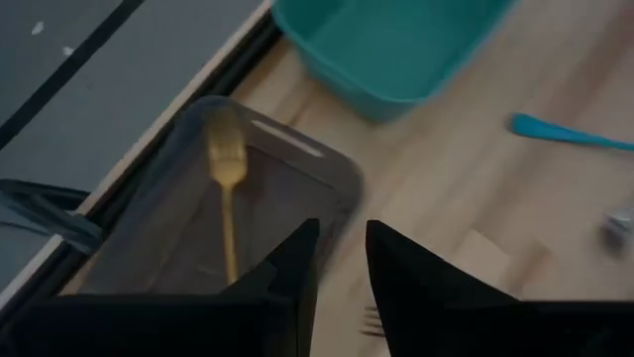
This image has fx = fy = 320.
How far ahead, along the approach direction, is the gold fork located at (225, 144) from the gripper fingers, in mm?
Close to 137 millimeters.
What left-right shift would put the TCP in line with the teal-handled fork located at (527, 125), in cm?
It's 18.1 centimeters to the right.
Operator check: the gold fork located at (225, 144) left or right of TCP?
Going by the photo, left.
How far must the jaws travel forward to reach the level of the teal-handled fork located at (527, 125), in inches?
Around 7.7 inches to go.
